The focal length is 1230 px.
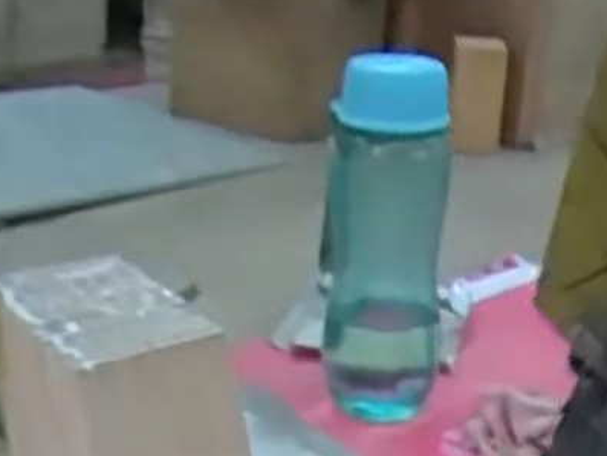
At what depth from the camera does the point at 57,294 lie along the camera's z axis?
655 millimetres

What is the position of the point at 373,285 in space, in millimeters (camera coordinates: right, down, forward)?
(52, 43, 912)

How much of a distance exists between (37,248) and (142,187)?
205 millimetres

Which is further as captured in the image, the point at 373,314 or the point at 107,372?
the point at 373,314

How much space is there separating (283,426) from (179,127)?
717mm

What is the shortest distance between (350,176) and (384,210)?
5.7 cm

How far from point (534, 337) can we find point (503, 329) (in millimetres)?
36

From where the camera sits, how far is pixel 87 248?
45.32 inches

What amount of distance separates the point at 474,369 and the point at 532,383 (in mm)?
45

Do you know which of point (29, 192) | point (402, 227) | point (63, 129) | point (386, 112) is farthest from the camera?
point (63, 129)

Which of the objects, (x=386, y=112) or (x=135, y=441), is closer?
(x=135, y=441)

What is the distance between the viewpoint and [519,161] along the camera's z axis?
4.914 feet

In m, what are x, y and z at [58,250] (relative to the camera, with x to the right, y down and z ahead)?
(-0.226, 0.021, 1.139)

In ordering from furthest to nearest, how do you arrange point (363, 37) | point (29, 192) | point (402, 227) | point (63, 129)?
point (363, 37), point (63, 129), point (29, 192), point (402, 227)

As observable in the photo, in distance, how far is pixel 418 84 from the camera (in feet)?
2.498

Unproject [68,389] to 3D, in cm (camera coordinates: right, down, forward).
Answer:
(-10.9, 7.5, 56.7)

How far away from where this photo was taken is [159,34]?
6.625 feet

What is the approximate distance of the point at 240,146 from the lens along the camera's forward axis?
1416 millimetres

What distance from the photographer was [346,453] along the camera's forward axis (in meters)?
0.752

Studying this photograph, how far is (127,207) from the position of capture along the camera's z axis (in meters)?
1.214

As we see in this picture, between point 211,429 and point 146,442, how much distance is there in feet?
0.122

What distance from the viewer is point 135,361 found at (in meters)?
0.584
